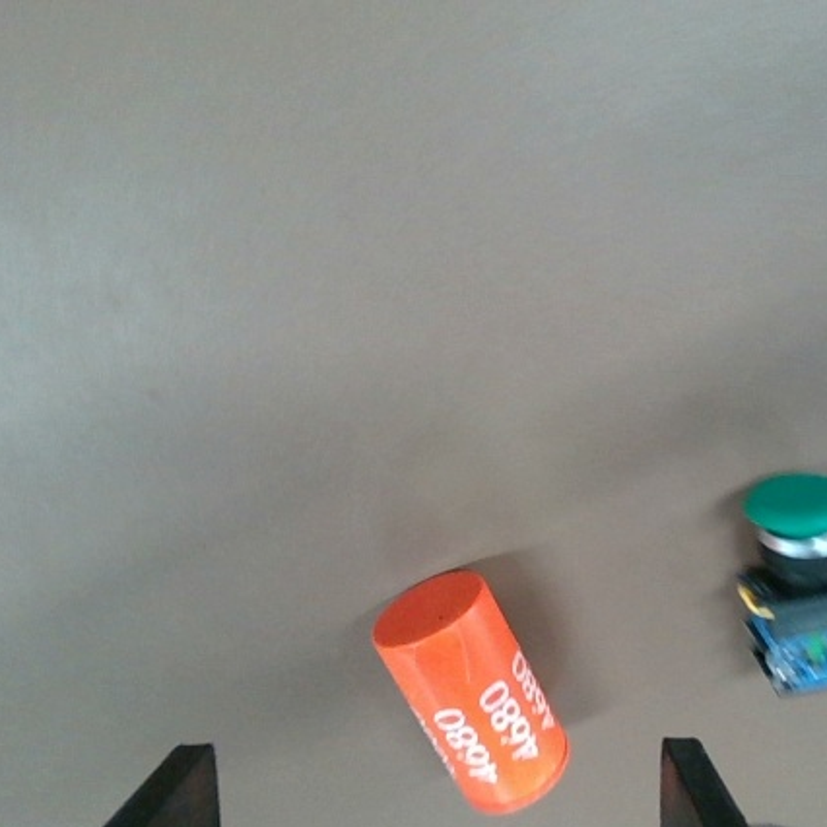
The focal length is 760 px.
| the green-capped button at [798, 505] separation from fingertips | 16.4 centimeters |
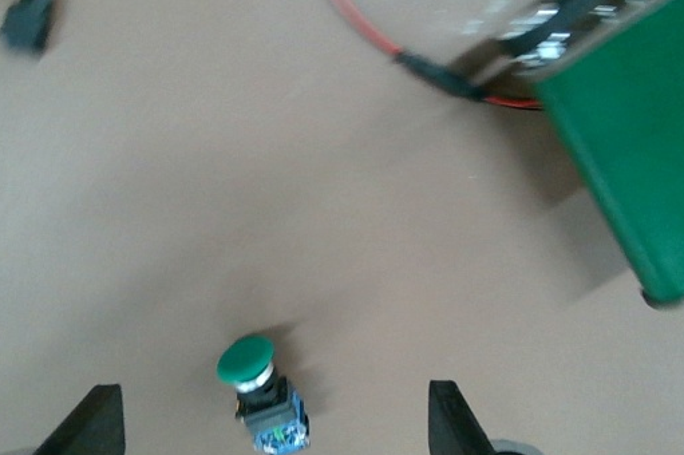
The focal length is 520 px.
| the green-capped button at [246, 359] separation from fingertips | 17.0 centimeters |
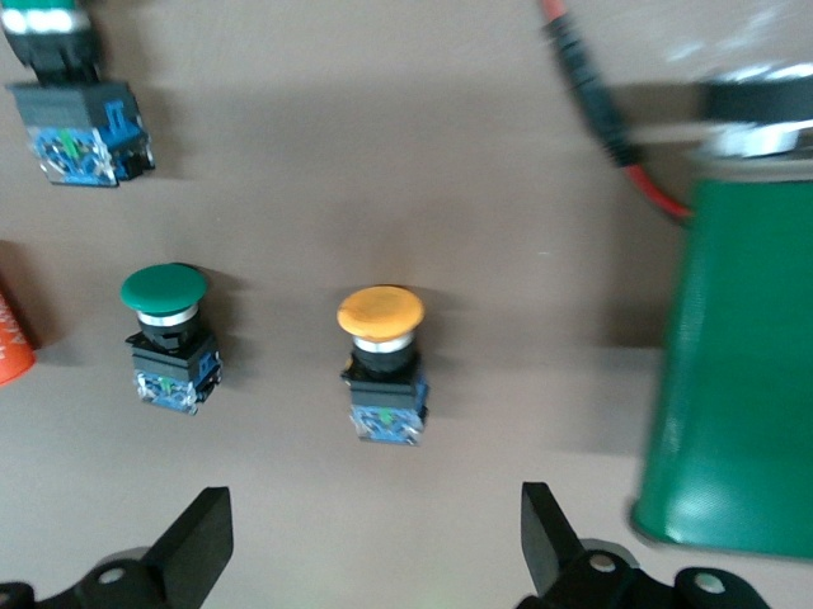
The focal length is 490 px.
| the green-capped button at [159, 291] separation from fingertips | 15.4 centimeters |
